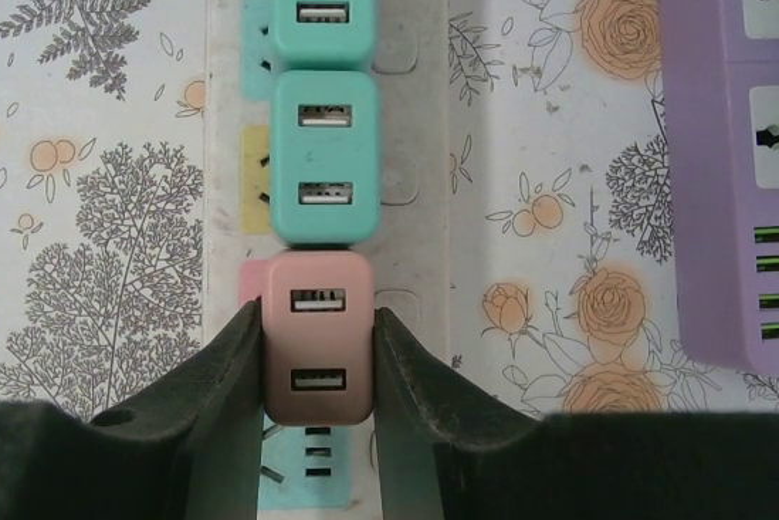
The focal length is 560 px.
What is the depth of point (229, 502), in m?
0.077
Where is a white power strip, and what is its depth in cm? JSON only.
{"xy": [439, 263], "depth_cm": 17.7}
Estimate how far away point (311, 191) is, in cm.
13.0
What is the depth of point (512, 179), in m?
0.208
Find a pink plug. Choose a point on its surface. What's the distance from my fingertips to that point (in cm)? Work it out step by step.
Where the fingertips would meet: pixel (321, 318), depth ≈ 14.9 cm
Pink plug: pixel (319, 299), depth ≈ 12.7 cm
Forward = object depth - fingertip depth = 12.7 - 14.9 = -2.2 cm
Right of the fingertips ≈ 0.0 cm
Down from the fingertips ≈ -0.7 cm
Straight-line distance = √(forward² + right² + down²) = √((-2.2)² + 0.0² + (-0.7)²) = 2.3 cm
